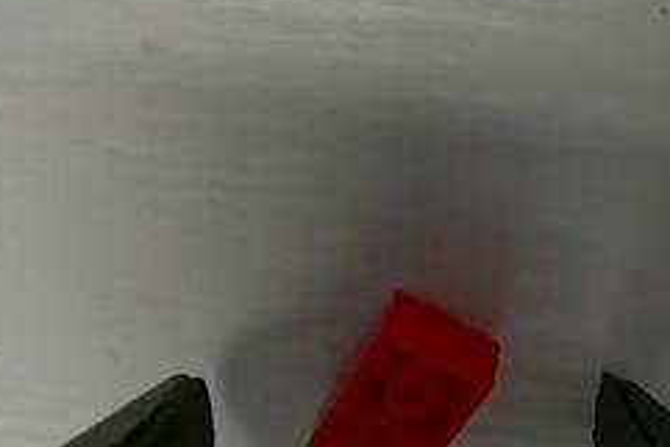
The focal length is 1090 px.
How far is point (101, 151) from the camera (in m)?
0.14
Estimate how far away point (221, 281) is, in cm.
14.8
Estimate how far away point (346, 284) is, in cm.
14.5
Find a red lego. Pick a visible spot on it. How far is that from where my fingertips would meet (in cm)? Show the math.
Where the fingertips would meet: at (402, 407), depth ≈ 14.9 cm
Red lego: at (421, 378), depth ≈ 13.9 cm
Forward = object depth - fingertip depth = 13.9 - 14.9 = -1.0 cm
Right of the fingertips ≈ 0.3 cm
Down from the fingertips ≈ -0.5 cm
Total distance = √(forward² + right² + down²) = √((-1.0)² + 0.3² + (-0.5)²) = 1.2 cm
